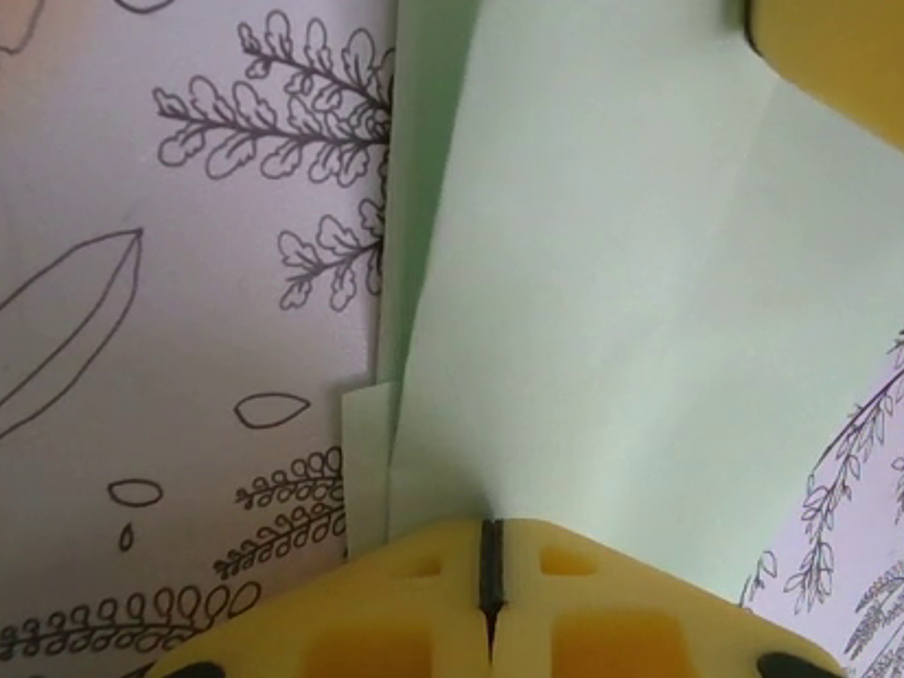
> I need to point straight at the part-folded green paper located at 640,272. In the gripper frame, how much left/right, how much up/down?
Right: 17 mm, up: 29 mm.
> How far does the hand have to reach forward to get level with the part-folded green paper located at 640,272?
14 mm.
